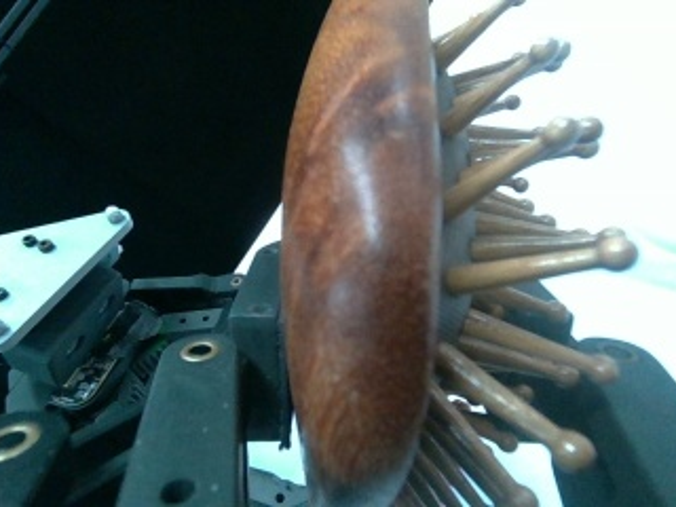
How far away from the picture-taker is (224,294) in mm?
206

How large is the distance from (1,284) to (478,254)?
16.6 centimetres

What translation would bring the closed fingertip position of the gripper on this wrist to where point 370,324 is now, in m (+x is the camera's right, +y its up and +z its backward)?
(-0.004, -0.002, 0.058)

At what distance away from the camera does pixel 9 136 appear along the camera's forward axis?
3.025 ft

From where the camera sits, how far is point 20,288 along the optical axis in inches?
6.29

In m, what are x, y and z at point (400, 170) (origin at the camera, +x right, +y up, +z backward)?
(0.007, 0.010, -0.054)

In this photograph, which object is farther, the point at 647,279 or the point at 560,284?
the point at 560,284

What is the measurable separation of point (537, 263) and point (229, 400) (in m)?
0.046

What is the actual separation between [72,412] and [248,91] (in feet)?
3.598

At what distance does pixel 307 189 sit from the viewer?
6.0 cm

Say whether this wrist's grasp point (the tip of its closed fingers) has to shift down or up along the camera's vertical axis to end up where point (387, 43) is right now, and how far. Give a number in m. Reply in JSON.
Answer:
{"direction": "up", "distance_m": 0.033}

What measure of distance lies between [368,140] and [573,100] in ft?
1.021

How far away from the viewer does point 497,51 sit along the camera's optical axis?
0.394m

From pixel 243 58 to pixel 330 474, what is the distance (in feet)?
3.949

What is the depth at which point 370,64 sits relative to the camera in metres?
0.058

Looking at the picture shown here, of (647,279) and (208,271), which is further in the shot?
(208,271)

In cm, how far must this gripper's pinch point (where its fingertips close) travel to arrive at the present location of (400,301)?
5.8

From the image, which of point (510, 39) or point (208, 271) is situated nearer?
point (510, 39)

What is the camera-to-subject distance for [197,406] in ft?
0.205

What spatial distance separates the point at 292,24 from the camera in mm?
1165

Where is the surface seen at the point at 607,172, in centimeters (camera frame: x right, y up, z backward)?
(15.6, 4.7, -26.5)

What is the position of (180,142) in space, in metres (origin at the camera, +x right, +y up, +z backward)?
(-0.381, 0.269, -1.106)

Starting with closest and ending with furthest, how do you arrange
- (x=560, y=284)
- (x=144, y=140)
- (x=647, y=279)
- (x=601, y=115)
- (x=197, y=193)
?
(x=647, y=279) → (x=560, y=284) → (x=601, y=115) → (x=144, y=140) → (x=197, y=193)

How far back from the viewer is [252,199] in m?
1.240

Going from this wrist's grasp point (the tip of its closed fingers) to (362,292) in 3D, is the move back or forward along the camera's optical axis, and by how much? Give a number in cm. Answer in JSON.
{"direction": "back", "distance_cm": 5.8}

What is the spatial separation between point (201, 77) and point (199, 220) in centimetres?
35.0

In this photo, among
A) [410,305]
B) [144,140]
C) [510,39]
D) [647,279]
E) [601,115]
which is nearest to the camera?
[410,305]
